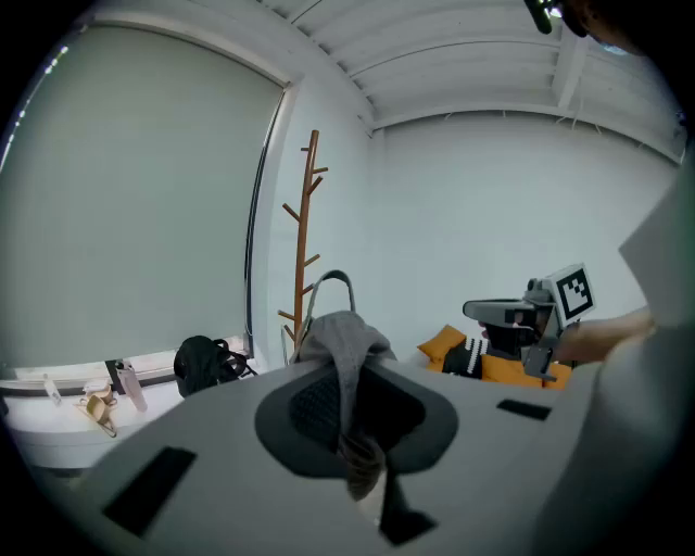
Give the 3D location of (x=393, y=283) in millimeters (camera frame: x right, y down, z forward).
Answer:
(409, 48, 1429)

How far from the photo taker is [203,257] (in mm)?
715

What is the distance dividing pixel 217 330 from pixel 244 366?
11.66 inches

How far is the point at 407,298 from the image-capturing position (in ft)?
4.479

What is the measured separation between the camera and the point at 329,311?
1.260 metres

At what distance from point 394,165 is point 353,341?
1.761 metres

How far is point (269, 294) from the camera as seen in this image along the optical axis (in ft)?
2.792

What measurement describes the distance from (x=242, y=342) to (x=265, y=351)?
1.190ft

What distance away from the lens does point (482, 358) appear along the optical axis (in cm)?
91.5

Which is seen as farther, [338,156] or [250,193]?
[338,156]

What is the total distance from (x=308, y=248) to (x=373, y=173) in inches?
42.22

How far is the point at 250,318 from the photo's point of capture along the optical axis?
0.983 meters

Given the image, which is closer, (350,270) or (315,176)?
(315,176)

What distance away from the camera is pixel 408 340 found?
135.6 cm

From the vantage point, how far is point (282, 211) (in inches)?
32.70

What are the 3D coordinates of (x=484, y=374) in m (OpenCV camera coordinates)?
(0.919, 0.642, 0.814)

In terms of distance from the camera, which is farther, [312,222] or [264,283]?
[312,222]

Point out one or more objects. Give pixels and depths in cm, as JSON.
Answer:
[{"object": "cap", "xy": [339, 340], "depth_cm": 9.8}]
